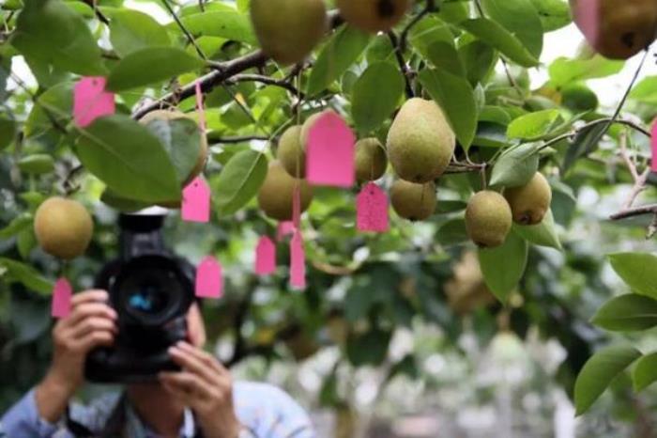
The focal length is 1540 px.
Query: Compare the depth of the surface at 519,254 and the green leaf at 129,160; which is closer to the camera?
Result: the green leaf at 129,160
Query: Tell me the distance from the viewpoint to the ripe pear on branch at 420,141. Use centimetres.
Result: around 133.7 centimetres
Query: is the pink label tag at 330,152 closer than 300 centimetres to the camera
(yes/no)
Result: yes
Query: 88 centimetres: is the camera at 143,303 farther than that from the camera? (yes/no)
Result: yes
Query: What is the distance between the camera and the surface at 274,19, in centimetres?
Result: around 118.4 centimetres
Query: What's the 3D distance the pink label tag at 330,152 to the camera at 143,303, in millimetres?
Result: around 1008 millimetres
